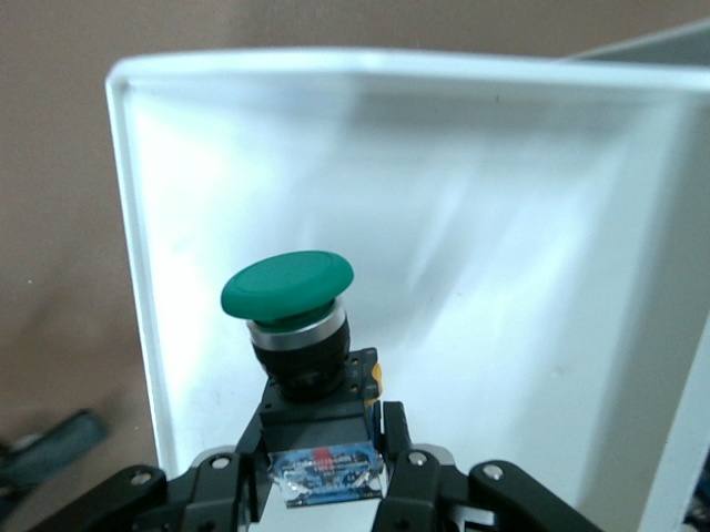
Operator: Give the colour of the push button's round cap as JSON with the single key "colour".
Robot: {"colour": "green"}
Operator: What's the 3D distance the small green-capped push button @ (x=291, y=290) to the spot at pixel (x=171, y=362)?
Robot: roughly 0.18 m
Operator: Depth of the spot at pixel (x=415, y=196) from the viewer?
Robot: Approximately 0.24 m.
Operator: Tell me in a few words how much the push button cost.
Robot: Can't tell from the photo.
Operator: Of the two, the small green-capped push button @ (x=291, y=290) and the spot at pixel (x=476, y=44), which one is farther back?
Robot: The spot at pixel (x=476, y=44).
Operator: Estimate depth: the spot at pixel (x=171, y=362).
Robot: It's 0.26 m away.
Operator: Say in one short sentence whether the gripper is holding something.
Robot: Yes, the gripper is holding a push button.
